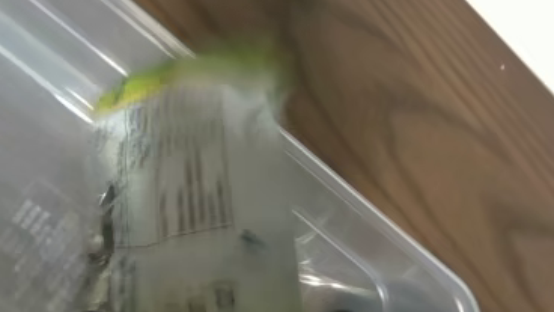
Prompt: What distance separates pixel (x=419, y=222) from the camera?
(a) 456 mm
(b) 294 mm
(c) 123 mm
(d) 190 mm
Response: b

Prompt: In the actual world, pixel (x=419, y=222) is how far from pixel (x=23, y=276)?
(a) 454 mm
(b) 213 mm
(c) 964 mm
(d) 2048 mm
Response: b

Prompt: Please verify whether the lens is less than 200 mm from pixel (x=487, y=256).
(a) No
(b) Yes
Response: a

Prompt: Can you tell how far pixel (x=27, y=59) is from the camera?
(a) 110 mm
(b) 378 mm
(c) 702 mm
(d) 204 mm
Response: d

